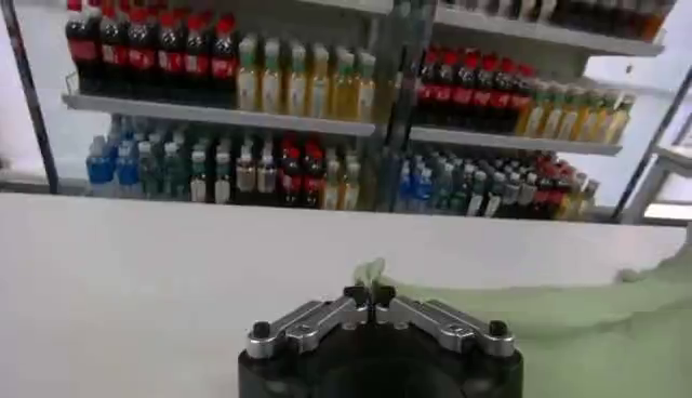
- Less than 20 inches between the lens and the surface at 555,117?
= no
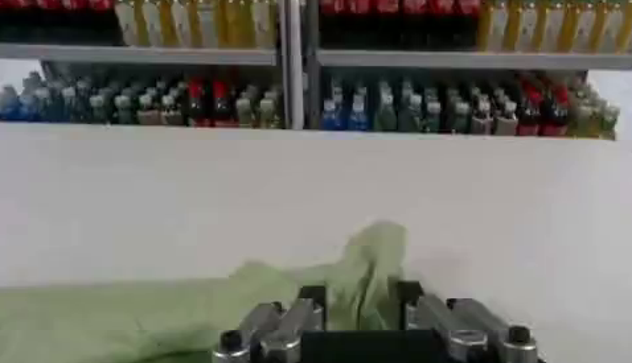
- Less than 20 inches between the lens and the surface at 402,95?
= no
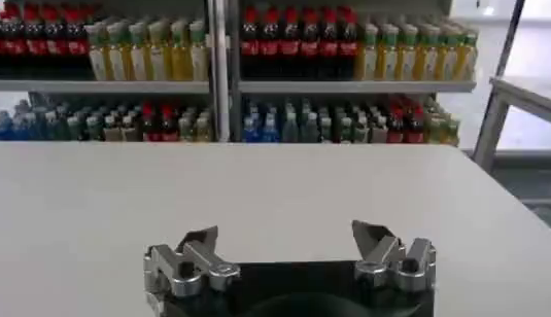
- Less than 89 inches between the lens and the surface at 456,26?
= yes
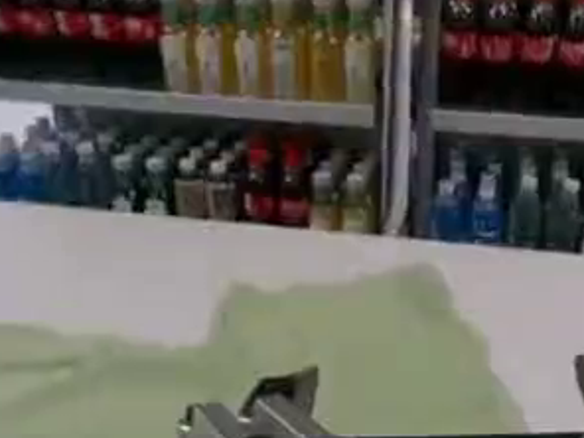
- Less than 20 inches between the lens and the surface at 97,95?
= no
